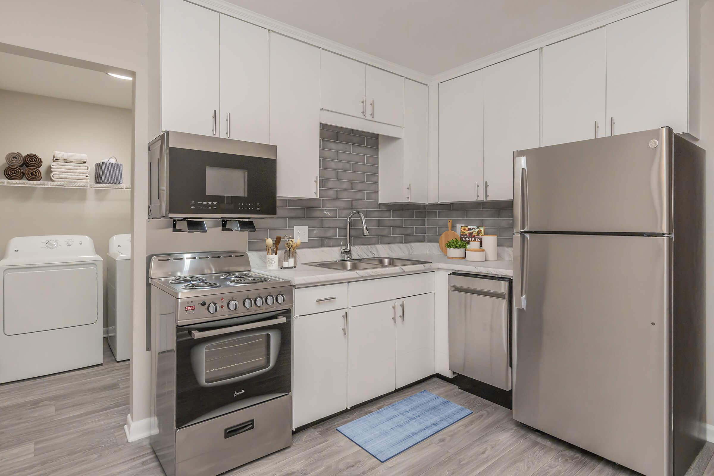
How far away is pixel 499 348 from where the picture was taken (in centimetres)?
251

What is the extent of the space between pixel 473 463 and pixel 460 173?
2.06 m

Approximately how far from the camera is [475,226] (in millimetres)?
3400

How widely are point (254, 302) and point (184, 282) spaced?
1.40 ft

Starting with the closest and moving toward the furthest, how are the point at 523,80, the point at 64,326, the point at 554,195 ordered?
1. the point at 554,195
2. the point at 523,80
3. the point at 64,326

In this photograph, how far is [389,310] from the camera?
263 cm

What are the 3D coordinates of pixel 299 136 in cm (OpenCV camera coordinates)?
(-38, -67, 260)

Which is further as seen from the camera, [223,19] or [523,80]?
[523,80]

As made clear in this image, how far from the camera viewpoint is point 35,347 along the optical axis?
321 cm

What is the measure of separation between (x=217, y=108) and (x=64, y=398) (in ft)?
7.65

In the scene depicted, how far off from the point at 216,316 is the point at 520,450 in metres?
1.72

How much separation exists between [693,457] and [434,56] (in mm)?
2904

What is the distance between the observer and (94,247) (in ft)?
13.7

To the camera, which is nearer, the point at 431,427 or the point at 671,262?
the point at 671,262

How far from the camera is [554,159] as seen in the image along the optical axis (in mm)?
2055

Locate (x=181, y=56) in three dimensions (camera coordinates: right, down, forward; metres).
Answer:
(-0.94, -0.97, 2.11)

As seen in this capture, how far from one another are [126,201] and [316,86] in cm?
288

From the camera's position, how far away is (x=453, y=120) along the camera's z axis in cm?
325

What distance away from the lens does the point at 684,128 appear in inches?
82.1

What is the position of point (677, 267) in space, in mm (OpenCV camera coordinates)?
(1447, 132, 1782)

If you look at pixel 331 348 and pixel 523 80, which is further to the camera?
pixel 523 80

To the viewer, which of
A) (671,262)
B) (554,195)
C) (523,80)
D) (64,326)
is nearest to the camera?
(671,262)

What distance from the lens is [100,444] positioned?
217 centimetres
